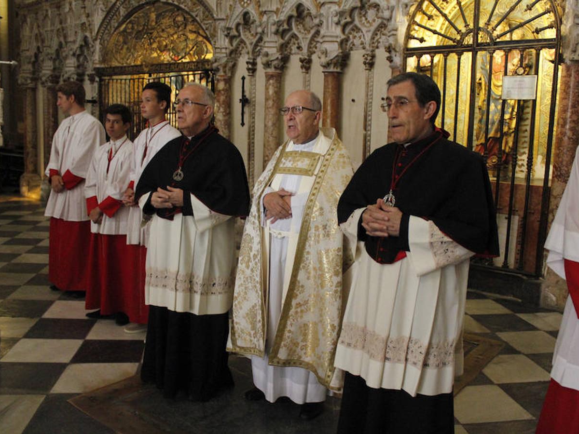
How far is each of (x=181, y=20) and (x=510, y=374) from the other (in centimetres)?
769

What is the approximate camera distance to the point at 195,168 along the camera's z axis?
3.37m

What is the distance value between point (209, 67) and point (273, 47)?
1292mm

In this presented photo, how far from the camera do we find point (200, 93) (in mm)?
3377

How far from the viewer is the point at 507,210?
618cm

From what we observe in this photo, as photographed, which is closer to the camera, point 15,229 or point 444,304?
point 444,304

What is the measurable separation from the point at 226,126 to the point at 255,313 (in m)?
5.29

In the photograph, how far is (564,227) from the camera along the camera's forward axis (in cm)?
229

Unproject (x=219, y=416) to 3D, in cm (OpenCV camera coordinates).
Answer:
(-39, 111, 321)

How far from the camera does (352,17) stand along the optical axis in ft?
22.0

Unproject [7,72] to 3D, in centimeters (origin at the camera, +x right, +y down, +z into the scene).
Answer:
(-716, -367, 1479)

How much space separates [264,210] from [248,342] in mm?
748

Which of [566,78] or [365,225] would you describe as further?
[566,78]

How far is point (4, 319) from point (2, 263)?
2.20 metres

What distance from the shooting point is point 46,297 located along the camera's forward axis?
18.0ft

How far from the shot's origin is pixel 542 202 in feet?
18.9

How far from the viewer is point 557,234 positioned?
91.2 inches

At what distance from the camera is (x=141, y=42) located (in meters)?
10.3

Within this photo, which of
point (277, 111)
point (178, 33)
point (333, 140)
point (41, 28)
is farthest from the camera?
point (41, 28)

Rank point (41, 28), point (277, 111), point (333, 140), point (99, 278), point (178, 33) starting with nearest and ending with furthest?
point (333, 140) → point (99, 278) → point (277, 111) → point (178, 33) → point (41, 28)

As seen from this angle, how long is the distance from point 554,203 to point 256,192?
343 centimetres

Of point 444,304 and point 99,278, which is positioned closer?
point 444,304

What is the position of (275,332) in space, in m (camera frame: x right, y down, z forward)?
(-0.08, 0.64, 3.24)
